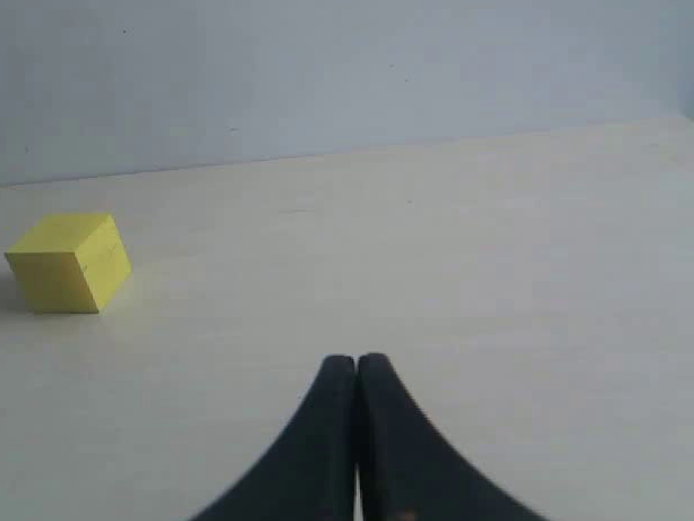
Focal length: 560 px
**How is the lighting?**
Soft and fairly even

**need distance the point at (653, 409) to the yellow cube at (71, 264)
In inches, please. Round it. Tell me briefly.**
Somewhere around 16 in.

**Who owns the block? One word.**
Unknown

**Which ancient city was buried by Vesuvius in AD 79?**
Pompeii was buried when Vesuvius erupted in AD 79.

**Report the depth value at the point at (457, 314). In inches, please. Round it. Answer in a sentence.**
The point at (457, 314) sits about 16 in away.

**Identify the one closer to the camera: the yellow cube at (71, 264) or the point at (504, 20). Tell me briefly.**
Looks like the yellow cube at (71, 264).

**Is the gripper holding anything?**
No, it's empty.

